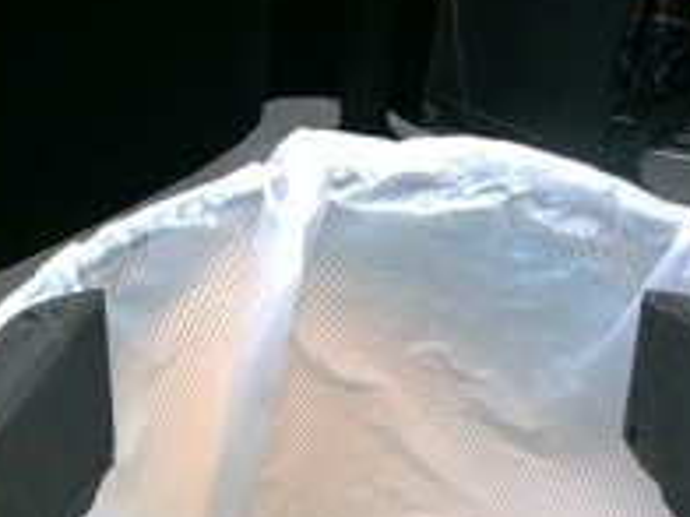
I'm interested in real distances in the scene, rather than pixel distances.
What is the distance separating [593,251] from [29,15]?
3.639ft

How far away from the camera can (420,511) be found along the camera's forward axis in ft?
1.058

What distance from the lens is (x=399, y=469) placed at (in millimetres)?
316

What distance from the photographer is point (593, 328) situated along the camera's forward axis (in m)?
0.248

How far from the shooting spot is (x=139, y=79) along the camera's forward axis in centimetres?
133.4

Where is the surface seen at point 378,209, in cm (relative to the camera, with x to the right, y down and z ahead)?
(1.0, -1.6, 24.8)

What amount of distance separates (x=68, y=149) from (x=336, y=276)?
116.1cm

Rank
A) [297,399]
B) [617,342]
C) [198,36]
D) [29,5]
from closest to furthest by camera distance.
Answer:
[617,342], [297,399], [29,5], [198,36]

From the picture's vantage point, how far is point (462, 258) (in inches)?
10.12

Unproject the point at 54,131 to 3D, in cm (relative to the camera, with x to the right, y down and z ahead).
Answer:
(-48.8, -21.3, 126.5)

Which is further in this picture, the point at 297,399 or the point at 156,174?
the point at 156,174

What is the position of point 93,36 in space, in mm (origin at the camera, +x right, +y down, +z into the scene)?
(-408, -359, 1228)

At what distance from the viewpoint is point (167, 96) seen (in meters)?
1.394

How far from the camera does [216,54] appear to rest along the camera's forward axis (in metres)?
1.432

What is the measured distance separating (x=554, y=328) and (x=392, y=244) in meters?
0.061

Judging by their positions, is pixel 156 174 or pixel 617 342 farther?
pixel 156 174

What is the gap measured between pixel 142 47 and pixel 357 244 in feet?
3.814

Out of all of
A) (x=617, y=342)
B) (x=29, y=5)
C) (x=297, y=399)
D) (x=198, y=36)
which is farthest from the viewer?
(x=198, y=36)

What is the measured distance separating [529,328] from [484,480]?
0.076 m

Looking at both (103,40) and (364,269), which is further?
(103,40)

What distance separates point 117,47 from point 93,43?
4.7cm

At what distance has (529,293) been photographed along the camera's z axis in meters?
0.256

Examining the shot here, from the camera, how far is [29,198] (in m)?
1.302
